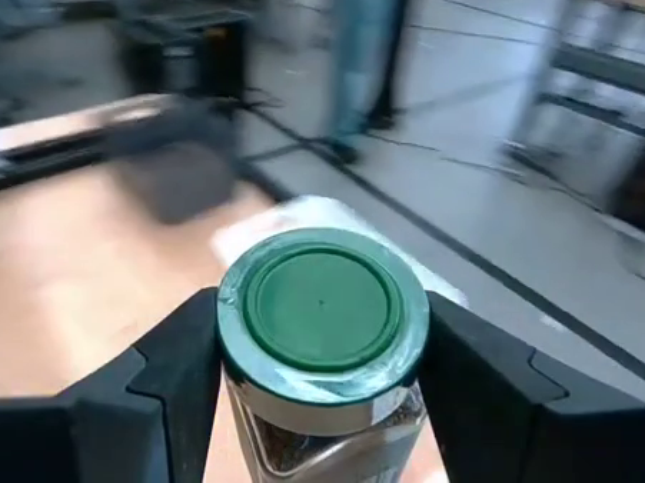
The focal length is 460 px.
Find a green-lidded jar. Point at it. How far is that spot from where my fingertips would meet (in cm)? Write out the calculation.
Where the fingertips would meet: pixel (322, 306), depth ≈ 10.9 cm
Green-lidded jar: pixel (323, 309), depth ≈ 9.3 cm
Ahead = object depth - fingertip depth = 9.3 - 10.9 = -1.6 cm
Right of the fingertips ≈ -0.1 cm
Down from the fingertips ≈ -0.2 cm
Total distance = √(ahead² + right² + down²) = √((-1.6)² + (-0.1)² + (-0.2)²) = 1.6 cm
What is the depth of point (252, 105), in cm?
293.0
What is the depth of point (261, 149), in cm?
248.0
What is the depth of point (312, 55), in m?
3.708
